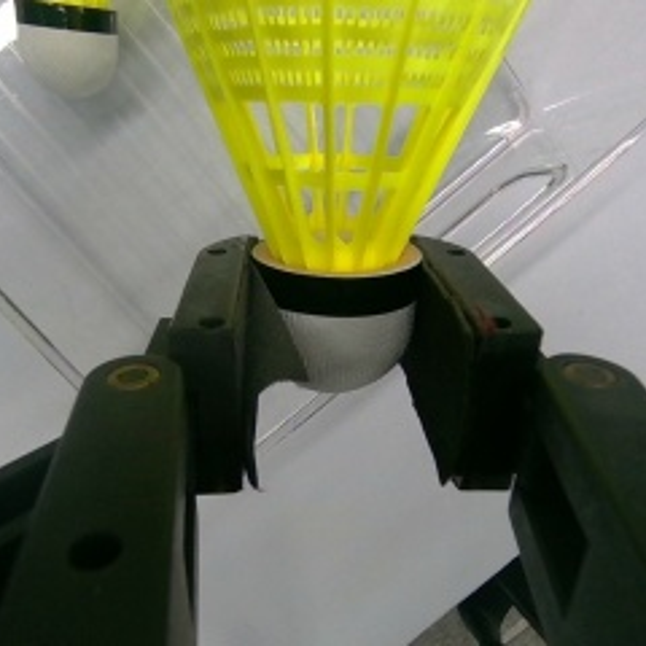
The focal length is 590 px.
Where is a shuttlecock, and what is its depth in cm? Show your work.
Pixel: (65, 30)
Endpoints: (17, 49), (117, 49)
Size in the image = 117 - 17 = 100 px
Actual size ≈ 2.7 cm
Distance from the camera = focal length * actual size / size in the image = 590 * 2.7 / 100 = 15.9 cm
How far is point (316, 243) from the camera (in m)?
0.079
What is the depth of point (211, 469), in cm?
8.2
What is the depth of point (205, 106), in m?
0.189
